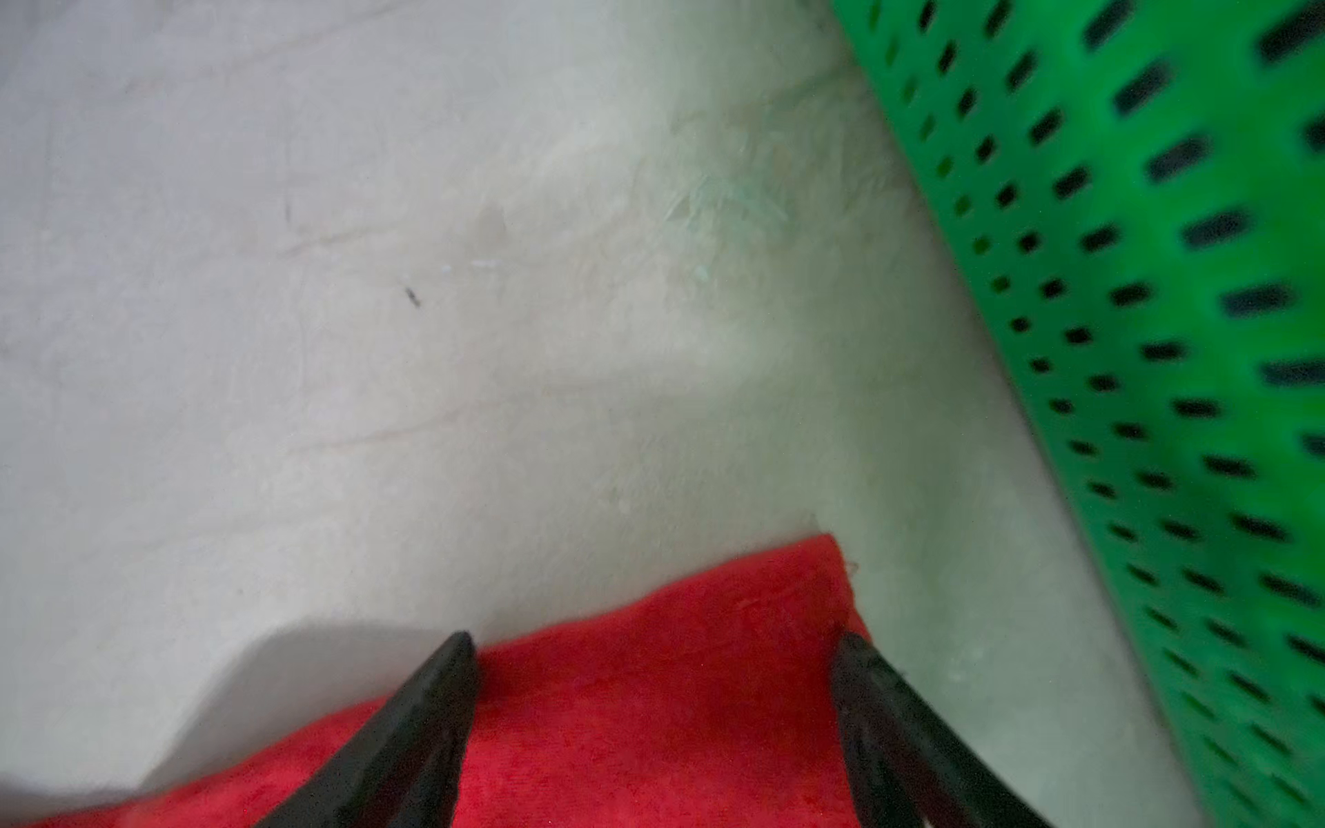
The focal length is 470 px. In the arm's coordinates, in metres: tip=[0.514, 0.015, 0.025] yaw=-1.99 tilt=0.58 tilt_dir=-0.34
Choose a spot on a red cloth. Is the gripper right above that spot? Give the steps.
Red cloth: pixel (655, 714)
Where the gripper would land: (651, 669)
Offset right in the image ≈ 0.001 m
Offset up in the image ≈ -0.008 m
Image right, in the arm's axes = (cos(yaw), sin(yaw)) = (cos(-1.99), sin(-1.99)) = (-0.407, -0.913)
Image up, in the arm's axes = (-sin(yaw), cos(yaw)) = (0.913, -0.407)
Move = offset right × image right + offset up × image up = 0.001 × (-0.407, -0.913) + (-0.008) × (0.913, -0.407) = (-0.008, 0.002) m
Target = tip + move = (0.514, 0.015) + (-0.008, 0.002) = (0.506, 0.017) m
Distance to move = √((-0.008)² + 0.002²) = 0.008 m
Lined up (within 0.02 m)? 0.008 < 0.02, so yes
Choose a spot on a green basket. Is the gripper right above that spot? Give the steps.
Green basket: pixel (1111, 136)
Where the gripper would land: (651, 669)
Offset right in the image ≈ 0.053 m
Offset up in the image ≈ 0.072 m
Image right, in the arm's axes = (cos(yaw), sin(yaw)) = (cos(-1.99), sin(-1.99)) = (-0.407, -0.913)
Image up, in the arm's axes = (-sin(yaw), cos(yaw)) = (0.913, -0.407)
Move = offset right × image right + offset up × image up = 0.053 × (-0.407, -0.913) + 0.072 × (0.913, -0.407) = (0.044, -0.078) m
Target = tip + move = (0.514, 0.015) + (0.044, -0.078) = (0.558, -0.063) m
Distance to move = √(0.044² + (-0.078)²) = 0.090 m
Lined up (within 0.02 m)? 0.090 ≥ 0.02, so no
